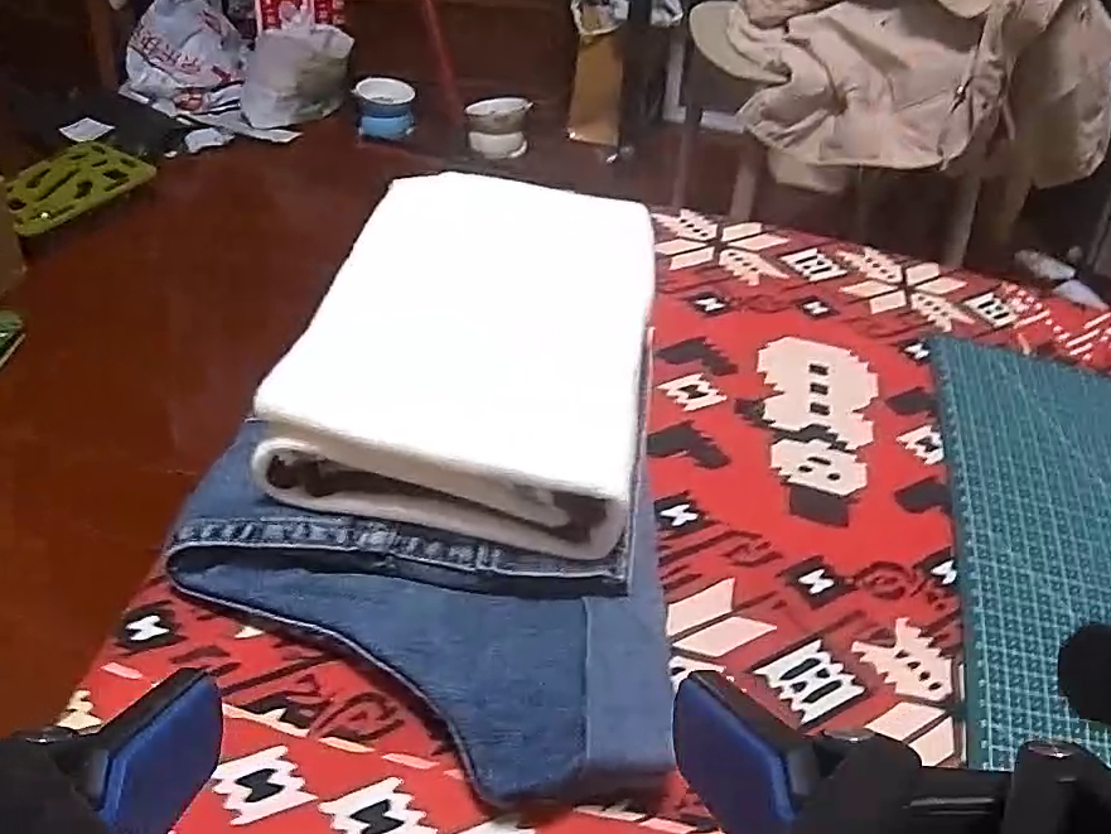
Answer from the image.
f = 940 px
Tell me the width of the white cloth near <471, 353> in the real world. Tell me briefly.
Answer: Just about 13.5 centimetres.
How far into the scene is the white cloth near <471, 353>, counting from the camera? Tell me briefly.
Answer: About 36.9 centimetres from the camera.
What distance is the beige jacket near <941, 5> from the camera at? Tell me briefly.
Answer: That's 91.8 centimetres.
